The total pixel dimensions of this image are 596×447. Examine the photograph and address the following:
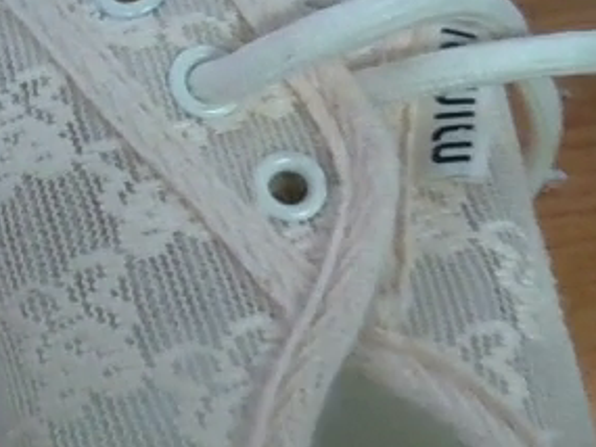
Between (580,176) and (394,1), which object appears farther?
(580,176)

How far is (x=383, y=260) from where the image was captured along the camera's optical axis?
9.1 cm

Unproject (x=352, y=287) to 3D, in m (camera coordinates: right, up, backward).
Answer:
(0.006, -0.007, -0.089)

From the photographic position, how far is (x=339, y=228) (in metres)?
0.09

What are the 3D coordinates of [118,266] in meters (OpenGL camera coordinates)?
(-0.020, -0.005, -0.089)

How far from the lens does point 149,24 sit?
0.10 meters

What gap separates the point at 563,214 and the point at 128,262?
10.7cm

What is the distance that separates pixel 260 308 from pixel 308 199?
14 mm

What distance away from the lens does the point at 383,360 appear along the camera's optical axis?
0.09m

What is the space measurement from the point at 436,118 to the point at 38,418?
57 mm

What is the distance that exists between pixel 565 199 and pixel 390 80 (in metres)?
0.09

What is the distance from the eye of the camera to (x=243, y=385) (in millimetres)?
85

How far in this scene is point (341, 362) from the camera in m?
0.09

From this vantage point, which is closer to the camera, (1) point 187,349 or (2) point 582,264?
(1) point 187,349

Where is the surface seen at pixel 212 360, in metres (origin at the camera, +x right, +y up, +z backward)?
(-0.009, -0.015, -0.086)

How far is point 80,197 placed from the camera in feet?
0.30

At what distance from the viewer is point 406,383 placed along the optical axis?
8.8cm

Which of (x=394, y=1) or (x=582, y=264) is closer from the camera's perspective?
(x=394, y=1)

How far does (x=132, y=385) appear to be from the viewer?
3.34 inches

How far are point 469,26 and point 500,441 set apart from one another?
0.165 ft

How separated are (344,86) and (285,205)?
0.053 ft
